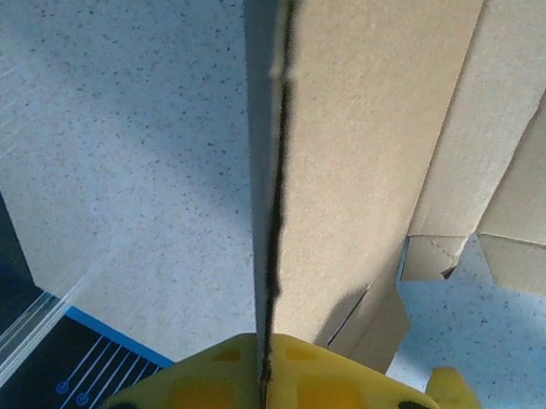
The 3D distance between pixel x=37, y=95 and pixel x=237, y=76 comes to 20.3 cm.
Going straight from pixel x=217, y=229 to pixel x=238, y=276 covers 6.1 cm.
The straight-line distance between pixel x=537, y=406 and pixel x=453, y=224 is 21.1 cm.
